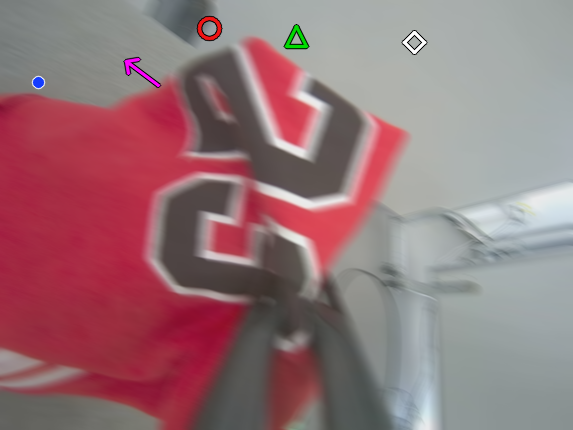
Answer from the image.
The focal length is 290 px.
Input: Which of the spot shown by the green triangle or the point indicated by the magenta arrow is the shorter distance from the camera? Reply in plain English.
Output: Looks like the point indicated by the magenta arrow.
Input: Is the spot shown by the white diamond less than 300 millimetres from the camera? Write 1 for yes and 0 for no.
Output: 0
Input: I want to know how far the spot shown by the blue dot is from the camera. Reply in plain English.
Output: Its depth is about 199 millimetres.
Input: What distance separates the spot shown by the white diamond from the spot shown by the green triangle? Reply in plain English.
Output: About 211 millimetres.
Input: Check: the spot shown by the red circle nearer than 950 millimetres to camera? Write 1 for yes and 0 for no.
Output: 1
